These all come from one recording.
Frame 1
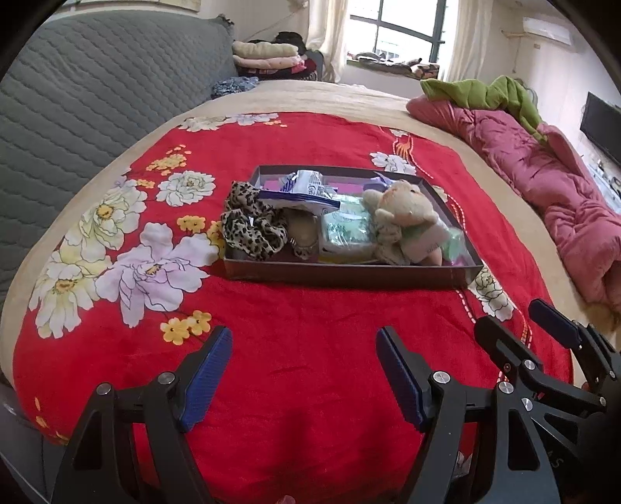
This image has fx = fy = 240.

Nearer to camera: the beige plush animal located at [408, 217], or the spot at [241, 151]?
beige plush animal located at [408, 217]
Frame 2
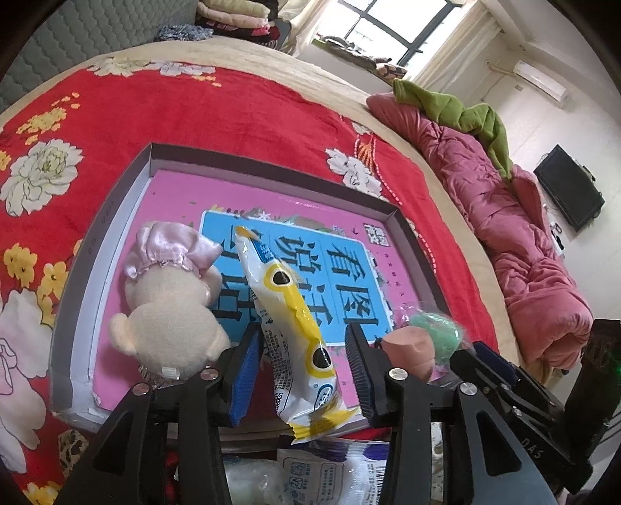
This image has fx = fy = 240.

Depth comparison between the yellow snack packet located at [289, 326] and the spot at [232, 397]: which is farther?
yellow snack packet located at [289, 326]
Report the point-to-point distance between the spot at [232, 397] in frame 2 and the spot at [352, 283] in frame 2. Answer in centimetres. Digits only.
16.3
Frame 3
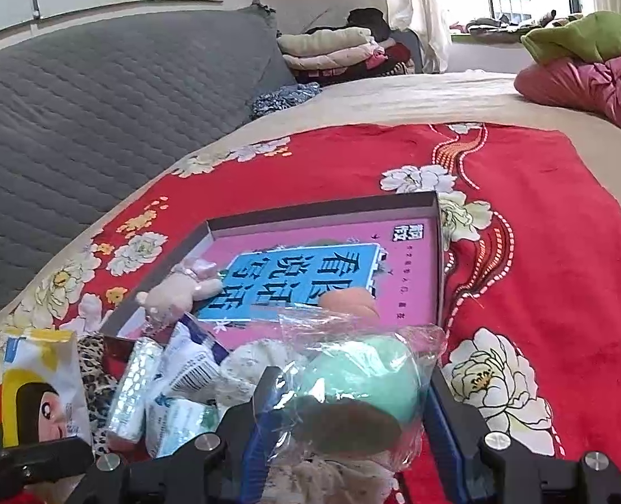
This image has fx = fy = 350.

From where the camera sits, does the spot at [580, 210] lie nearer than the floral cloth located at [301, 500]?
nope
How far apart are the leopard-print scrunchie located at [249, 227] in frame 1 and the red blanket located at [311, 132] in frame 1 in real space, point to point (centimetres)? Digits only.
42.3
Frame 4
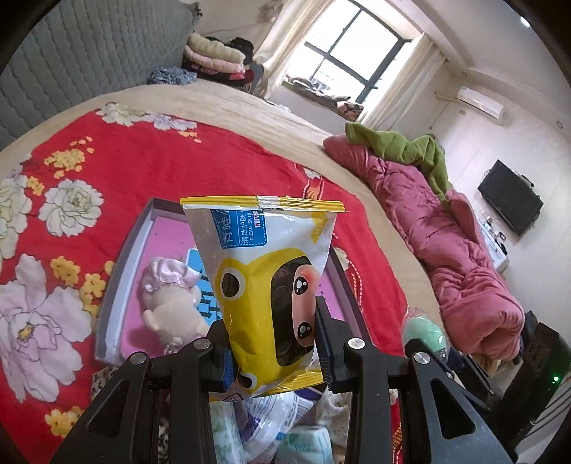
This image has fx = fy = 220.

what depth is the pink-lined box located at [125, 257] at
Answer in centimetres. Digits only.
19.2
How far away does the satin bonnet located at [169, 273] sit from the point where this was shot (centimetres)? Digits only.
19.4
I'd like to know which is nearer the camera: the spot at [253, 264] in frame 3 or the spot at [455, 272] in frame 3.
spot at [455, 272] in frame 3
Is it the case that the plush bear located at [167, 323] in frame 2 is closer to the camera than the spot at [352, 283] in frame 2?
yep
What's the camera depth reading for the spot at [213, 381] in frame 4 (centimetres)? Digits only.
6.3
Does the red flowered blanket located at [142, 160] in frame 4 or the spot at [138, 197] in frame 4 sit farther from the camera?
red flowered blanket located at [142, 160] in frame 4
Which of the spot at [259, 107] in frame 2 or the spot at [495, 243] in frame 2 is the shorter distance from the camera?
spot at [259, 107] in frame 2
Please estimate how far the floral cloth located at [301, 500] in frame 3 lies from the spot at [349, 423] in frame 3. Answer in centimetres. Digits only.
5.9
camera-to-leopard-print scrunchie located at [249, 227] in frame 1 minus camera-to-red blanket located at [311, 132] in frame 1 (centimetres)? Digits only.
-29.9
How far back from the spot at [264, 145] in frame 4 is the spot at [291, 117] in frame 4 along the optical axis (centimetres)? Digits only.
67.3
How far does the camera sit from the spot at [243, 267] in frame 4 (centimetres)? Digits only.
7.7
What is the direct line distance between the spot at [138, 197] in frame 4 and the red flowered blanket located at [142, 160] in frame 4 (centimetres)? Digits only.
10.3
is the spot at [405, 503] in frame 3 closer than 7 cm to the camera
nope
